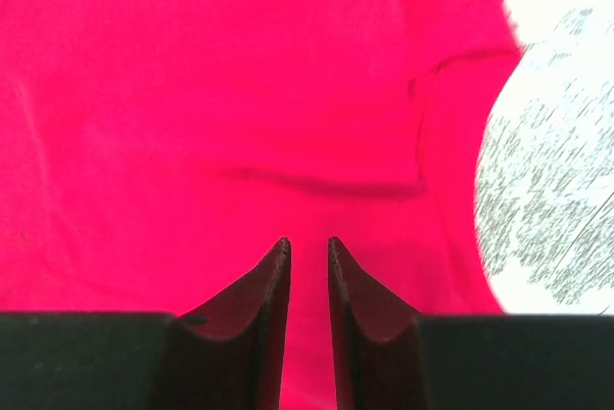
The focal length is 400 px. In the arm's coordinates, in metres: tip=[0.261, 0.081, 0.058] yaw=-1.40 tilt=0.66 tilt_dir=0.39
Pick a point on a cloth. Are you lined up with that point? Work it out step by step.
Cloth: at (196, 105)
Spot straight below the gripper: (326, 211)
Error right in the image ~ -0.064 m
Error up in the image ~ 0.050 m
Image right, in the arm's axes = (cos(yaw), sin(yaw)) = (cos(-1.40), sin(-1.40)) = (0.170, -0.985)
Image up, in the arm's axes = (-sin(yaw), cos(yaw)) = (0.985, 0.170)
Move = error right * image right + error up * image up = -0.064 * (0.170, -0.985) + 0.050 * (0.985, 0.170) = (0.038, 0.072) m
Goal = tip + move = (0.261, 0.081) + (0.038, 0.072) = (0.299, 0.153) m
Distance to move = sqrt(0.038**2 + 0.072**2) = 0.081 m
Lined up (within 0.02 m)? 0.081 >= 0.02, so no
